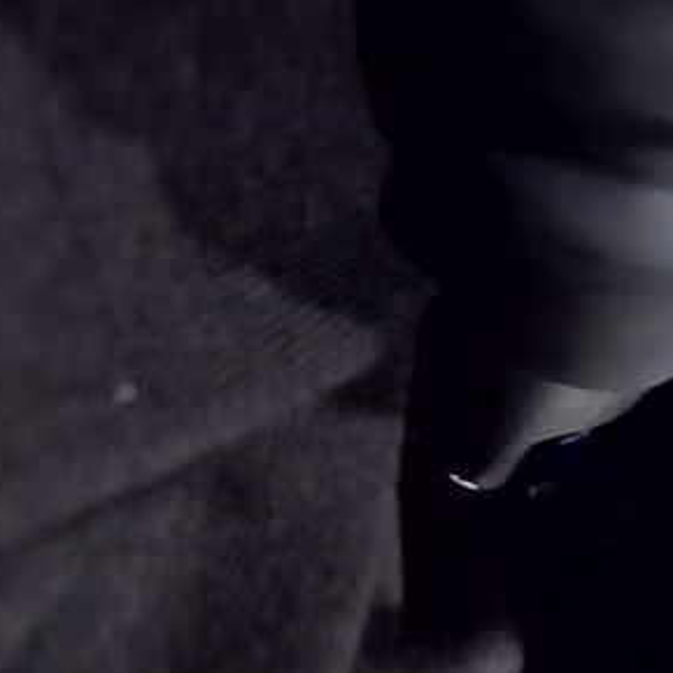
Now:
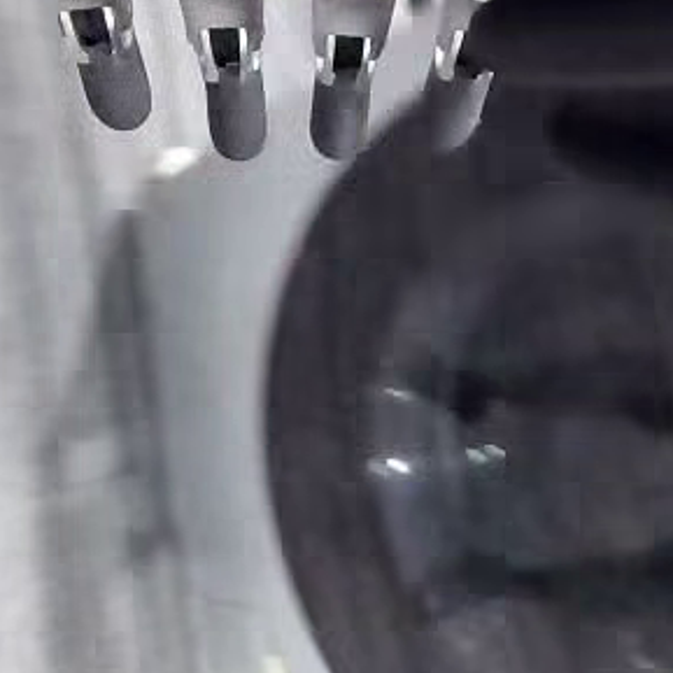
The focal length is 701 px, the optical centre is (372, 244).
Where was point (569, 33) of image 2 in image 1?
on the gripper
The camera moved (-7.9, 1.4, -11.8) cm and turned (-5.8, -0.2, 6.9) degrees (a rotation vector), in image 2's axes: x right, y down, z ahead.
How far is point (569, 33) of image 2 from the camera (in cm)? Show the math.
Same point in image 1: it moves with the camera, so can't triangulate
Depth by eye ≈ 6.5 cm
